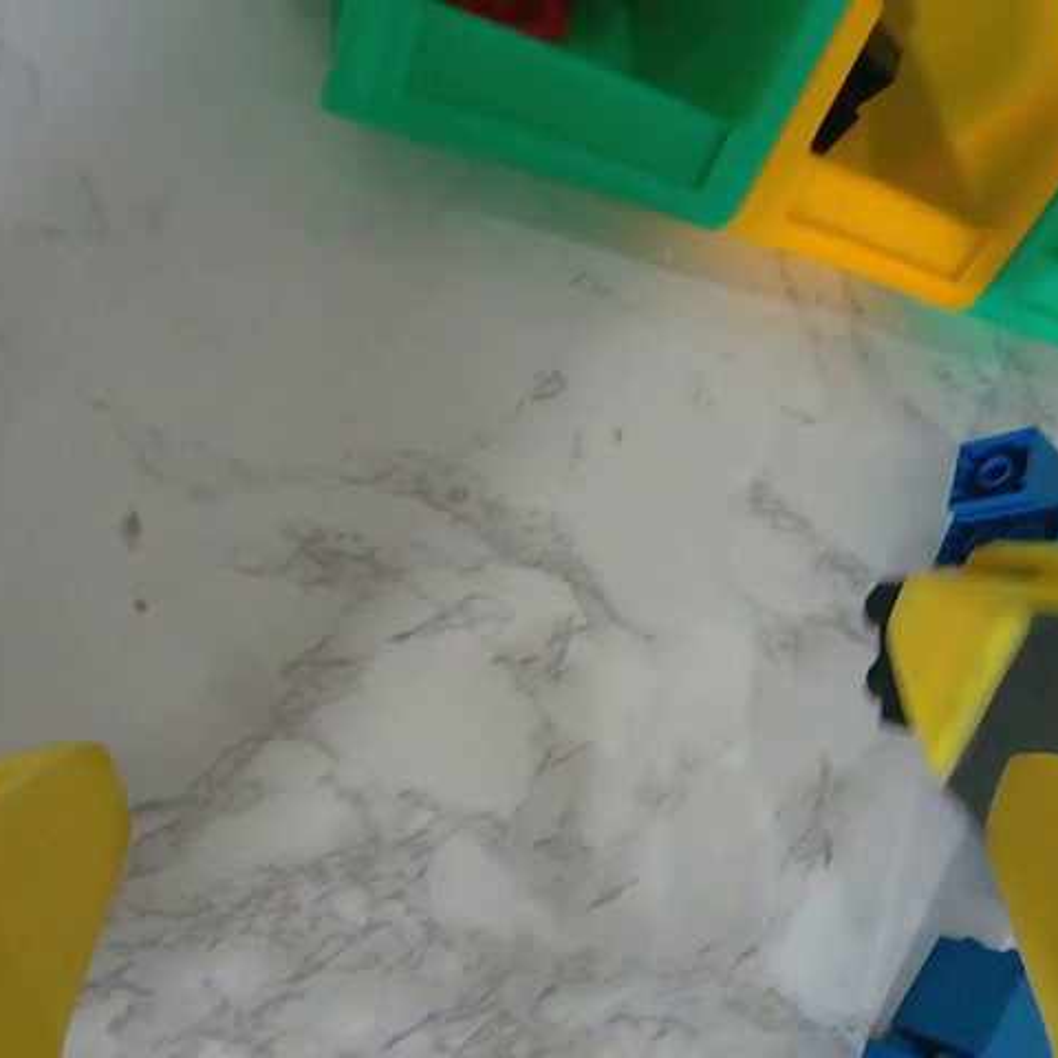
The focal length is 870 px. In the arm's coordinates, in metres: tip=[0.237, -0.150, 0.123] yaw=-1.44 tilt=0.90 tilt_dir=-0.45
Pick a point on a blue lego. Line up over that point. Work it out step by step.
Blue lego: at (1008, 472)
Where the gripper would land: (262, 745)
Error right in the image: about 0.267 m
Error up in the image: about 0.096 m
Image right, in the arm's axes = (cos(yaw), sin(yaw)) = (cos(-1.44), sin(-1.44)) = (0.130, -0.991)
Image up, in the arm's axes = (-sin(yaw), cos(yaw)) = (0.991, 0.130)
Move = error right * image right + error up * image up = 0.267 * (0.130, -0.991) + 0.096 * (0.991, 0.130) = (0.130, -0.252) m
Target = tip + move = (0.237, -0.150) + (0.130, -0.252) = (0.367, -0.402) m
Distance to move = sqrt(0.130^2 + (-0.252)^2) = 0.284 m
Lined up already (within 0.02 m)? 0.284 >= 0.02, so no
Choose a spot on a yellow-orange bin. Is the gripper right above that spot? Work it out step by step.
Yellow-orange bin: at (920, 203)
Where the gripper would land: (262, 745)
Error right in the image: about 0.184 m
Error up in the image: about 0.169 m
Image right, in the arm's axes = (cos(yaw), sin(yaw)) = (cos(-1.44), sin(-1.44)) = (0.130, -0.991)
Image up, in the arm's axes = (-sin(yaw), cos(yaw)) = (0.991, 0.130)
Move = error right * image right + error up * image up = 0.184 * (0.130, -0.991) + 0.169 * (0.991, 0.130) = (0.191, -0.160) m
Target = tip + move = (0.237, -0.150) + (0.191, -0.160) = (0.428, -0.310) m
Distance to move = sqrt(0.191^2 + (-0.160)^2) = 0.249 m
Lined up (within 0.02 m)? 0.249 >= 0.02, so no
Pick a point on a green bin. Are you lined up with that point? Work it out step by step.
Green bin: at (662, 104)
Where the gripper would land: (262, 745)
Error right in the image: about 0.076 m
Error up in the image: about 0.161 m
Image right, in the arm's axes = (cos(yaw), sin(yaw)) = (cos(-1.44), sin(-1.44)) = (0.130, -0.991)
Image up, in the arm's axes = (-sin(yaw), cos(yaw)) = (0.991, 0.130)
Move = error right * image right + error up * image up = 0.076 * (0.130, -0.991) + 0.161 * (0.991, 0.130) = (0.169, -0.054) m
Target = tip + move = (0.237, -0.150) + (0.169, -0.054) = (0.406, -0.204) m
Distance to move = sqrt(0.169^2 + (-0.054)^2) = 0.177 m
Lined up (within 0.02 m)? 0.177 >= 0.02, so no
